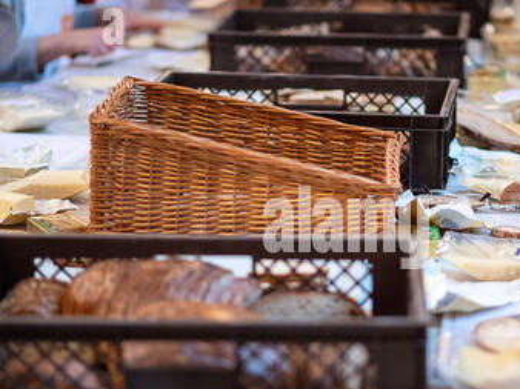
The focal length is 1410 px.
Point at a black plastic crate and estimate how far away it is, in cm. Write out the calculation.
Location: (362, 109)
Opposite edges: (165, 76), (454, 134)
Size in the image = sqrt((454 - 165)^2 + (134 - 76)^2) = 295 px
True size: about 53.9 cm
Depth = focal length * true size / size in the image = 1410 * 53.9 / 295 = 257.6 cm
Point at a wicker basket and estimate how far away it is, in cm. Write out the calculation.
Location: (228, 165)
Opposite edges: (93, 156), (397, 174)
Size in the image = sqrt((397 - 93)^2 + (174 - 156)^2) = 305 px
True size: about 44.3 cm
Depth = focal length * true size / size in the image = 1410 * 44.3 / 305 = 204.8 cm
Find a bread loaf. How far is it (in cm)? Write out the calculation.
Location: (153, 288)
Opposite edges: (66, 292), (256, 283)
Size in the image = sqrt((256 - 66)^2 + (292 - 283)^2) = 190 px
True size: about 22.7 cm
Depth = focal length * true size / size in the image = 1410 * 22.7 / 190 = 168.5 cm
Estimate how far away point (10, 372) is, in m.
1.57
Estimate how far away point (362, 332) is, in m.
1.54
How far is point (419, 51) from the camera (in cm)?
307.6
